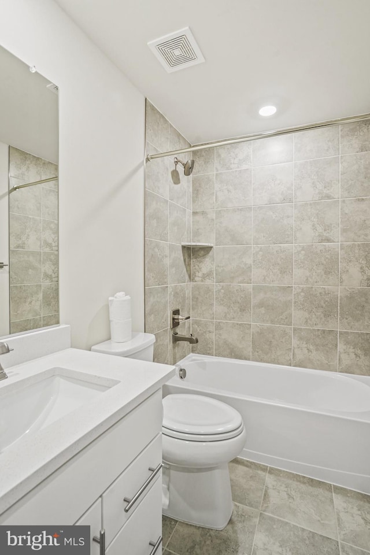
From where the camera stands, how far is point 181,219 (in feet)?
8.36

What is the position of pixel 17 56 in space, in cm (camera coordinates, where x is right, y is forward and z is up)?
(-64, 111, 85)

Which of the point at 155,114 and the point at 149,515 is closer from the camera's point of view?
the point at 149,515

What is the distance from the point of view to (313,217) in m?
2.32

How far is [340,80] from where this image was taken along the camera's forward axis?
180 centimetres

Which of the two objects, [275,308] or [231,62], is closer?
[231,62]

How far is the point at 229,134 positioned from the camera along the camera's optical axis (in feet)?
8.38

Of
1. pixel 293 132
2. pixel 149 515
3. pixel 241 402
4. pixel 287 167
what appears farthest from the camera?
pixel 287 167

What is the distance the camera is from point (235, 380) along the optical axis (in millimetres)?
2484

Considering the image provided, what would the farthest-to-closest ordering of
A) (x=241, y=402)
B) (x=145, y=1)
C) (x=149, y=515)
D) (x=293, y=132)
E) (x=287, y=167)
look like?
(x=287, y=167)
(x=241, y=402)
(x=293, y=132)
(x=145, y=1)
(x=149, y=515)

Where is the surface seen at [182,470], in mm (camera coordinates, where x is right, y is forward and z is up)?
(-13, 1457, -968)

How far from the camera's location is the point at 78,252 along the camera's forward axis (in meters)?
1.43

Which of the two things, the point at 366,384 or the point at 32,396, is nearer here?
the point at 32,396

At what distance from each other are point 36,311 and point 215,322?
175 cm

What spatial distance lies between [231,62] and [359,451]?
7.62 ft

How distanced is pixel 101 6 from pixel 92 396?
5.43 feet

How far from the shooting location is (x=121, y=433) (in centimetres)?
76

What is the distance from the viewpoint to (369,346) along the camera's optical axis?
2.20 metres

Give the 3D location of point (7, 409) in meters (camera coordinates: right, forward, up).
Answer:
(-0.52, 0.86, -0.39)

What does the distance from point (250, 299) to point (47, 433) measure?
210cm

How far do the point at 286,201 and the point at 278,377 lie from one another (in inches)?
56.9

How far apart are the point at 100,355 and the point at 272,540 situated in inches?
46.0

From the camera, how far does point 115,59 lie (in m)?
1.64
